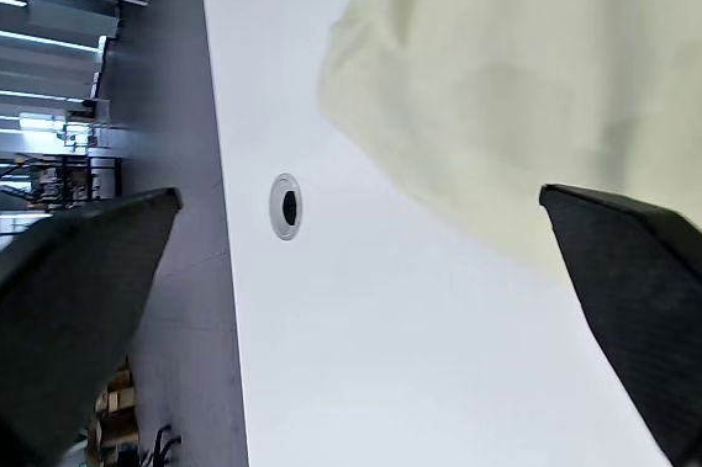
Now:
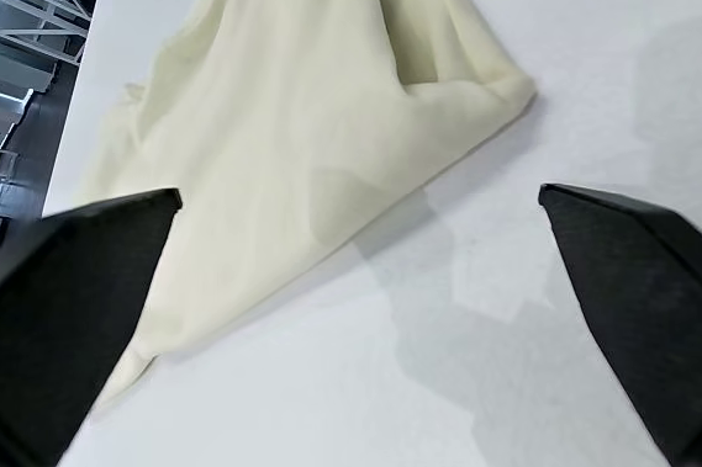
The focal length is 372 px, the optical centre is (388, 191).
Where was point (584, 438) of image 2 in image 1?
out of view
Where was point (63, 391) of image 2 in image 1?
on the gripper
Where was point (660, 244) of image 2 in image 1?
on the gripper
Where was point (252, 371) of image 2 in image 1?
out of view
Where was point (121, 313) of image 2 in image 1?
on the gripper
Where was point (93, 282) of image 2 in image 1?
on the gripper
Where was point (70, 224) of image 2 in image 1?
on the gripper
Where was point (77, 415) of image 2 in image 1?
on the gripper
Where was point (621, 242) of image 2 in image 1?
on the gripper
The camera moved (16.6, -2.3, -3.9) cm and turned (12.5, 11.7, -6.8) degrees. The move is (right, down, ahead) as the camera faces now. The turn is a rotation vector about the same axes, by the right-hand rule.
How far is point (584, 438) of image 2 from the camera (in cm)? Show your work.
In image 1: out of view, so can't triangulate
Depth by eye ≈ 10.6 cm
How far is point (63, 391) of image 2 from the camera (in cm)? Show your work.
In image 1: it moves with the camera, so can't triangulate
Depth by eye ≈ 6.2 cm
